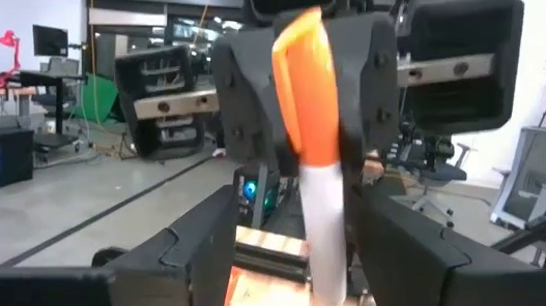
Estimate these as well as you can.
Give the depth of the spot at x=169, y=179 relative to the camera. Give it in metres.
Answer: Somewhere near 3.826 m.
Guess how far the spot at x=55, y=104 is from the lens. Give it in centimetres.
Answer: Roughly 418.3 cm from the viewpoint.
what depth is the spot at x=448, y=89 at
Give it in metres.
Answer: Roughly 0.165 m.
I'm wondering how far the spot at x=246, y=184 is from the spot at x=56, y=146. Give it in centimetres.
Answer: Just about 255.0 cm.
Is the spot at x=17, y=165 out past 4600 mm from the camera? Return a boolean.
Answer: false
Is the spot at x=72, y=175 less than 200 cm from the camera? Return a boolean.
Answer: false
